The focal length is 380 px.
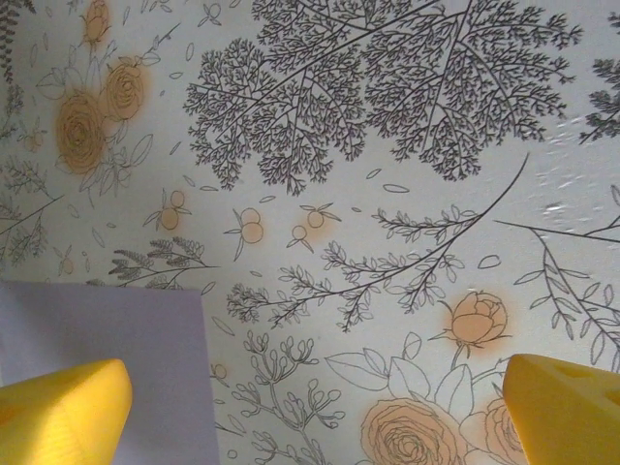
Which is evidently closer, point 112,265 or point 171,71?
point 171,71

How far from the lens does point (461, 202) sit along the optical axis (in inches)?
4.88

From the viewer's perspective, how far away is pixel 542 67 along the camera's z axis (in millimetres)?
110

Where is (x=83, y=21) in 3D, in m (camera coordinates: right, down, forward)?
(-0.117, -0.108, 0.192)

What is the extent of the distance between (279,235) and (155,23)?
4.49 inches

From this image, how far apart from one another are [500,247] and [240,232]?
10.1cm

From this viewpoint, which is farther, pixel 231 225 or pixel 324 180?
pixel 231 225

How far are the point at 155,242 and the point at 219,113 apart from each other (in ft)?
0.237

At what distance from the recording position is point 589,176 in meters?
0.108

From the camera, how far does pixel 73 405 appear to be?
0.074 meters

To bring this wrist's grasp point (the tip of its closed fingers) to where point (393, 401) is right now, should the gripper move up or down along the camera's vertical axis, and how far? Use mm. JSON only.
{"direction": "down", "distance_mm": 28}

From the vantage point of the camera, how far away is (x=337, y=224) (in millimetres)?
144

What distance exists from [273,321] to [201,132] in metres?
0.089

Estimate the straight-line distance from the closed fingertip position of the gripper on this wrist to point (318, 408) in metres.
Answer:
0.074

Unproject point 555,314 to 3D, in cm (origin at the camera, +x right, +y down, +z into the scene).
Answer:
(7.5, 2.5, 11.6)

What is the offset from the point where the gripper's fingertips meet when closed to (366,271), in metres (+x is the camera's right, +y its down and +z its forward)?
(0.019, -0.021, 0.048)

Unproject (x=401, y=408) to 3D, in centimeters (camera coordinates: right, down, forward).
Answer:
(3.3, 6.6, 14.1)

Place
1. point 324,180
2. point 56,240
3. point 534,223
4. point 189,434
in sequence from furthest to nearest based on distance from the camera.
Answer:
point 56,240
point 189,434
point 324,180
point 534,223

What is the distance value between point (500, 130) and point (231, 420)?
168 mm

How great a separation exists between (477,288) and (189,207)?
0.413ft

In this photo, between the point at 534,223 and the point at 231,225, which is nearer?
the point at 534,223

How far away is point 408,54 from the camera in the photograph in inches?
4.94

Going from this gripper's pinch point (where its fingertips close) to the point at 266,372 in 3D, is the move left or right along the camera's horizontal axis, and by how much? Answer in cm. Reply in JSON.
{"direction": "left", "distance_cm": 2.1}

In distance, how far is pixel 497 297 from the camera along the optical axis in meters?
0.122

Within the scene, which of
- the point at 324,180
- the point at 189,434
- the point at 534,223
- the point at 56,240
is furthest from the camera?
the point at 56,240

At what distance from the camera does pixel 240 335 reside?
170mm

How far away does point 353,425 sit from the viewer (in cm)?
15.1
